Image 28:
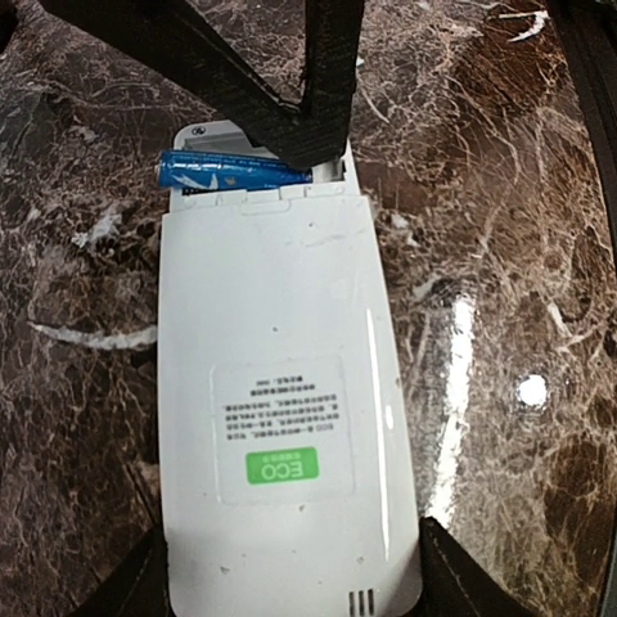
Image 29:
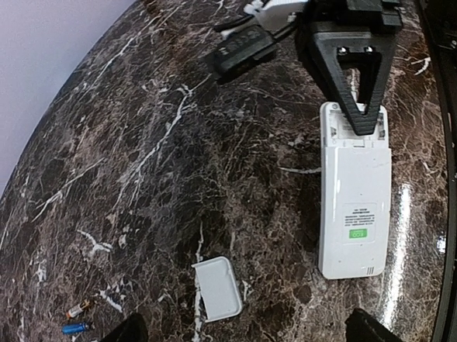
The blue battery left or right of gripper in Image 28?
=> left
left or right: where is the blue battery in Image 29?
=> left
